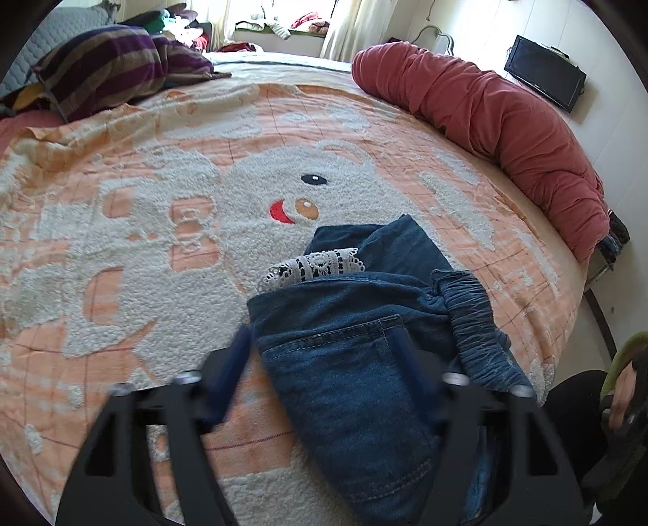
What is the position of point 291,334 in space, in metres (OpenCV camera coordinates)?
(-0.017, 0.039, 0.141)

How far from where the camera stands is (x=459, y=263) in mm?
257

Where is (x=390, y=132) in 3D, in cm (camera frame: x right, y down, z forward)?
(15.5, -30.3, 48.9)

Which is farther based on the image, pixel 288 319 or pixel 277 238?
pixel 277 238

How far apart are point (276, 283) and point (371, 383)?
0.084 meters

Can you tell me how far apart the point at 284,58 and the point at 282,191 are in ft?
4.116

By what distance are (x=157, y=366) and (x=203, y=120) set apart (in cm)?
40.5

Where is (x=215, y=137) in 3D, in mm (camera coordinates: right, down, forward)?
(-163, -199, 322)

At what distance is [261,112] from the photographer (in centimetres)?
40.9

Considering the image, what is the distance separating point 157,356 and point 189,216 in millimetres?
143

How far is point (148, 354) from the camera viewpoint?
0.437 ft

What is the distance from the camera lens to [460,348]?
0.128 metres

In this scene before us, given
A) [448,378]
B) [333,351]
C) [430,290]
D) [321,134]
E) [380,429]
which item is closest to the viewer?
[448,378]

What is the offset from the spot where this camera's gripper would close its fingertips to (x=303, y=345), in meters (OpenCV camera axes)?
(-0.010, 0.010, 0.006)

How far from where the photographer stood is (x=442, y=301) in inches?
5.94

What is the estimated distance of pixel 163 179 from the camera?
0.245 meters

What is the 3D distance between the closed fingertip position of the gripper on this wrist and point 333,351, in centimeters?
1.4

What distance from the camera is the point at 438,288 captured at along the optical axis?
16.6 centimetres

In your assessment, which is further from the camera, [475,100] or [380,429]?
[475,100]

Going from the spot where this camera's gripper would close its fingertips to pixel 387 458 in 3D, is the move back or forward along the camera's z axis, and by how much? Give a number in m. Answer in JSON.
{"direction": "back", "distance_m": 0.037}

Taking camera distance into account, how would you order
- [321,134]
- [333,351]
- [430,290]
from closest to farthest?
1. [333,351]
2. [430,290]
3. [321,134]

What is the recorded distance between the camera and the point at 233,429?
0.120 meters

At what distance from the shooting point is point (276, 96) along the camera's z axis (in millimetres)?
473

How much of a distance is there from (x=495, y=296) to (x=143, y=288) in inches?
13.80

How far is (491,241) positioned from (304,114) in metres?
0.421

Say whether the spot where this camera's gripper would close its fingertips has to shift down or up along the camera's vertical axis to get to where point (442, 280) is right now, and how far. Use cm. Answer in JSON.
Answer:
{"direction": "up", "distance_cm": 2.5}

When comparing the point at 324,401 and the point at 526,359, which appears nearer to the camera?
the point at 324,401
